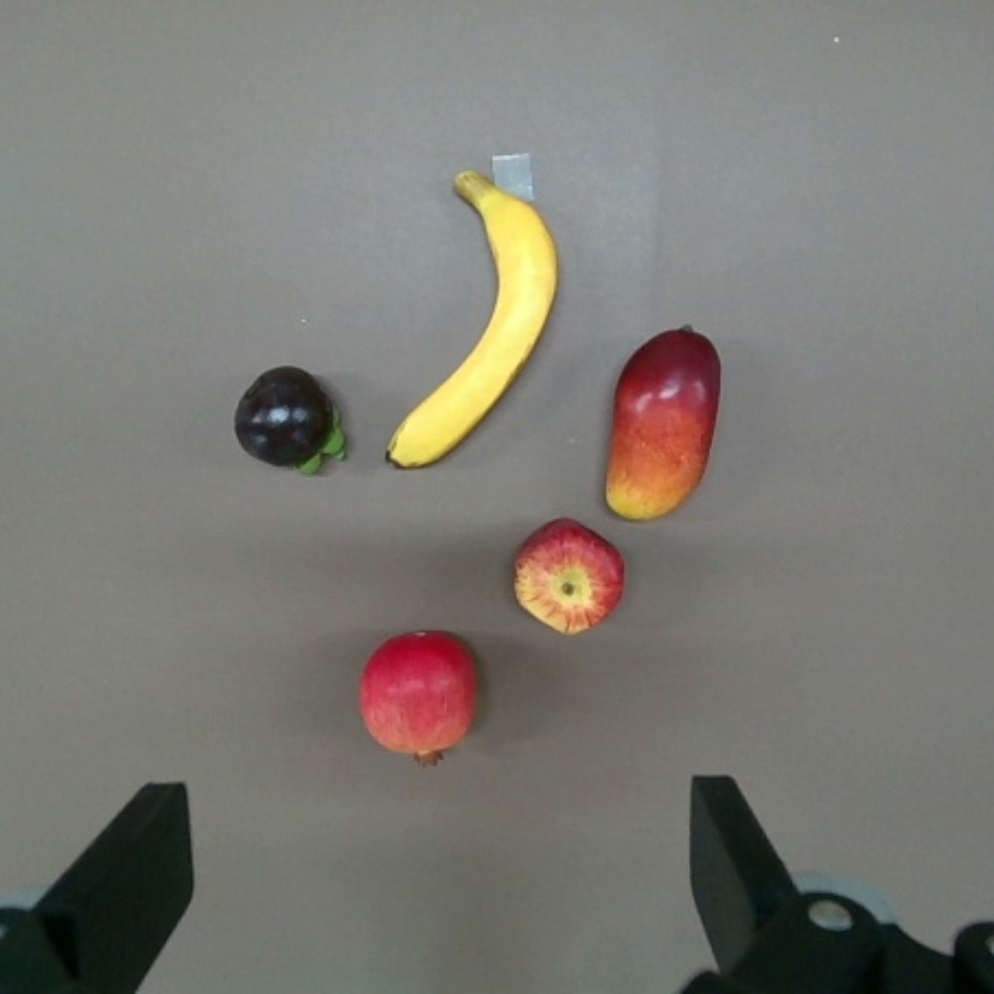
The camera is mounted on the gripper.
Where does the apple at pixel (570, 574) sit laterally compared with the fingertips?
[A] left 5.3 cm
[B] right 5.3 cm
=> B
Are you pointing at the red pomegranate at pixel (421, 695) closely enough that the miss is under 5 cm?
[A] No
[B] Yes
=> A
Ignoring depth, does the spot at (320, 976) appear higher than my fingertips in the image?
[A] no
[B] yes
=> A
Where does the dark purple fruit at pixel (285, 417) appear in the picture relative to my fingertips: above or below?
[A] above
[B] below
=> A
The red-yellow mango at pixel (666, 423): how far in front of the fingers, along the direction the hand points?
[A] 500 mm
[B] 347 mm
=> B
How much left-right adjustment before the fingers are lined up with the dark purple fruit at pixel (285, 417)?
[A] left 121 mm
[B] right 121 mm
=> A
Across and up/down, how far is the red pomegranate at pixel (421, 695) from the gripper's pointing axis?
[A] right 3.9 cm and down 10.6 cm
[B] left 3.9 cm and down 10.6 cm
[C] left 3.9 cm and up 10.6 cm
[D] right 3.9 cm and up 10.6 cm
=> B
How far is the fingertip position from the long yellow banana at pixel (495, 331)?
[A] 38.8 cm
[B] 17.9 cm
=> A
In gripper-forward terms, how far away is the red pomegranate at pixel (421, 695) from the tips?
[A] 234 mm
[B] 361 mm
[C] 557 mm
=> B
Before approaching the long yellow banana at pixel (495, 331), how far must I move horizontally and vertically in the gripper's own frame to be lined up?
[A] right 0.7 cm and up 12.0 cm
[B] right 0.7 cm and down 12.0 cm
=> A
